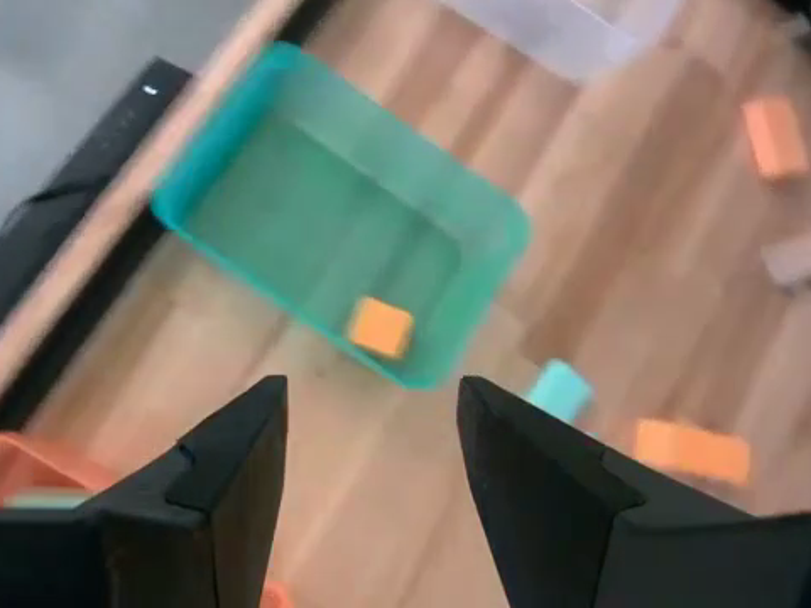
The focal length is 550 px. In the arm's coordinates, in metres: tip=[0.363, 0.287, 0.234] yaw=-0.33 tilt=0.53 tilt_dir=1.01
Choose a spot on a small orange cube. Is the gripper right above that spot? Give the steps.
Small orange cube: at (382, 323)
Spot straight below the gripper: (299, 403)
Error right in the image ~ 0.048 m
Error up in the image ~ 0.047 m
Image right, in the arm's axes = (cos(yaw), sin(yaw)) = (cos(-0.33), sin(-0.33)) = (0.946, -0.324)
Image up, in the arm's axes = (-sin(yaw), cos(yaw)) = (0.324, 0.946)
Move = error right * image right + error up * image up = 0.048 * (0.946, -0.324) + 0.047 * (0.324, 0.946) = (0.061, 0.029) m
Goal = tip + move = (0.363, 0.287) + (0.061, 0.029) = (0.424, 0.316) m
Distance to move = sqrt(0.061**2 + 0.029**2) = 0.068 m
Lined up (within 0.02 m)? 0.068 >= 0.02, so no
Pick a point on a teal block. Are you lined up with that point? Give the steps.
Teal block: at (561, 390)
Spot straight below the gripper: (299, 403)
Error right in the image ~ 0.172 m
Error up in the image ~ 0.006 m
Image right, in the arm's axes = (cos(yaw), sin(yaw)) = (cos(-0.33), sin(-0.33)) = (0.946, -0.324)
Image up, in the arm's axes = (-sin(yaw), cos(yaw)) = (0.324, 0.946)
Move = error right * image right + error up * image up = 0.172 * (0.946, -0.324) + 0.006 * (0.324, 0.946) = (0.165, -0.050) m
Goal = tip + move = (0.363, 0.287) + (0.165, -0.050) = (0.528, 0.237) m
Distance to move = sqrt(0.165**2 + (-0.050)**2) = 0.172 m
Lined up (within 0.02 m)? 0.172 >= 0.02, so no
